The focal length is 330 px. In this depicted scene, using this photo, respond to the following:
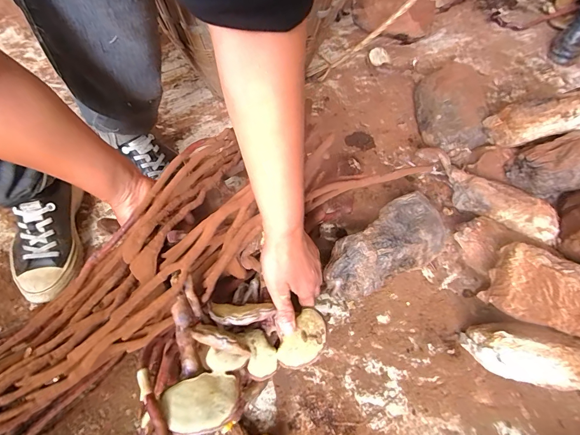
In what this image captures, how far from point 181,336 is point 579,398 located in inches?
20.95

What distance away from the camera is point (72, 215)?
0.514 m

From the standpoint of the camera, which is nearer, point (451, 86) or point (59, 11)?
point (59, 11)

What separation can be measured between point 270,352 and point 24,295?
362 mm

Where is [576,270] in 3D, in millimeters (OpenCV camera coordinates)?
(361, 67, 427)

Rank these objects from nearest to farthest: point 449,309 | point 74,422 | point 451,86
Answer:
point 74,422, point 449,309, point 451,86

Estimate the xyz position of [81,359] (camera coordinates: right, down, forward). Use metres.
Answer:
(-0.215, 0.146, 0.326)

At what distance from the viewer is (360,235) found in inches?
18.30

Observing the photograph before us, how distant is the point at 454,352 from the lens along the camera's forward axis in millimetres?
472

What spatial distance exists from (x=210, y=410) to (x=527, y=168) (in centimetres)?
57.4

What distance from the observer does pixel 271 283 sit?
0.353 metres

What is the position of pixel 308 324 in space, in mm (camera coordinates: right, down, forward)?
(21, 122, 373)

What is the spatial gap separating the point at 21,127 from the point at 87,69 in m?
0.151

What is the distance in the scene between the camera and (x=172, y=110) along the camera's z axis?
0.692m

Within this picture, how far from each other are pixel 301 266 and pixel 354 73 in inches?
24.53

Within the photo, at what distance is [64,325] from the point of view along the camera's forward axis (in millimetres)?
389

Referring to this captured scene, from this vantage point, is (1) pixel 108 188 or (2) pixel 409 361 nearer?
(1) pixel 108 188

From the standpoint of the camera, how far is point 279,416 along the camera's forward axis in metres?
0.414

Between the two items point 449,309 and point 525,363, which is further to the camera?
point 449,309

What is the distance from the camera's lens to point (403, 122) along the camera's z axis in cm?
71.1

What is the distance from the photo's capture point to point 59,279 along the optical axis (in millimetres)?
450

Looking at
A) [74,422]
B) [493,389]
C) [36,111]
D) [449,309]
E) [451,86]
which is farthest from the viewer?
[451,86]

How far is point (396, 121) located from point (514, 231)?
32.0 centimetres
